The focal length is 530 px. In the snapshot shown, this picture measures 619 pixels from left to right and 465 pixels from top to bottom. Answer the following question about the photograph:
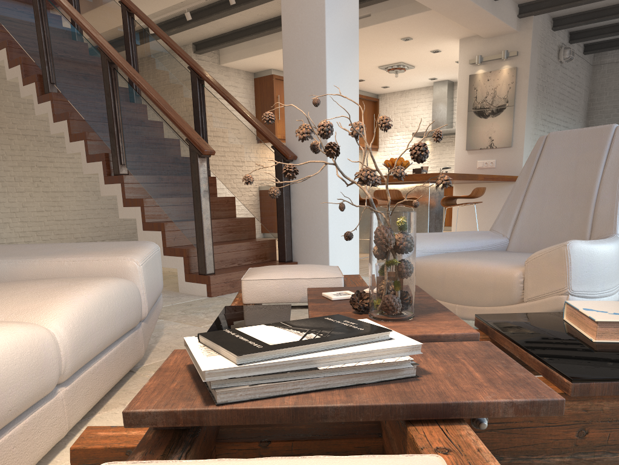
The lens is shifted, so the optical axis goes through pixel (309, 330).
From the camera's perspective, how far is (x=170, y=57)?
5050mm

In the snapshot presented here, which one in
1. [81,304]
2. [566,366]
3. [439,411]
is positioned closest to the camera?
[439,411]

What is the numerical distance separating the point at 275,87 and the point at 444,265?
307 inches

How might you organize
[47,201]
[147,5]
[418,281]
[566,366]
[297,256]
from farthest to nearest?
1. [47,201]
2. [147,5]
3. [297,256]
4. [418,281]
5. [566,366]

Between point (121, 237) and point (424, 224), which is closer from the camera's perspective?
point (424, 224)

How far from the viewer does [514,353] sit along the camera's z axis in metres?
1.32

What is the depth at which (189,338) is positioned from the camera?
102 cm

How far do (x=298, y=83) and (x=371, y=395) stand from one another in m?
3.98

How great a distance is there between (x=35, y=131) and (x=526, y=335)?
28.3ft

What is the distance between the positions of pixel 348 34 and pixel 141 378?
135 inches

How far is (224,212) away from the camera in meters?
4.88

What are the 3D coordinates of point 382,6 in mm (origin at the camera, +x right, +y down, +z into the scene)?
(913, -4060, 6603)

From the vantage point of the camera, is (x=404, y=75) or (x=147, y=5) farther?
(x=404, y=75)

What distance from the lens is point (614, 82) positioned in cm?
913

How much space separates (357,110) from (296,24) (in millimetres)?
804

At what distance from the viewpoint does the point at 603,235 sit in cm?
233

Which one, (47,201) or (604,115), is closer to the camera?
(47,201)

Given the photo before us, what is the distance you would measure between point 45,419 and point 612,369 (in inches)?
54.4

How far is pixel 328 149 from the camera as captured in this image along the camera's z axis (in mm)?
1313

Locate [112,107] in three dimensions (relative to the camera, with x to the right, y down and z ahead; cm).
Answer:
(-159, -179, 424)

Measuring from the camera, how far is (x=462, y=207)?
7.89 m

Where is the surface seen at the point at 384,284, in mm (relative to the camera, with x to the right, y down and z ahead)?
(189, -116, 1332)

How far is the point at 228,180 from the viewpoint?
489cm
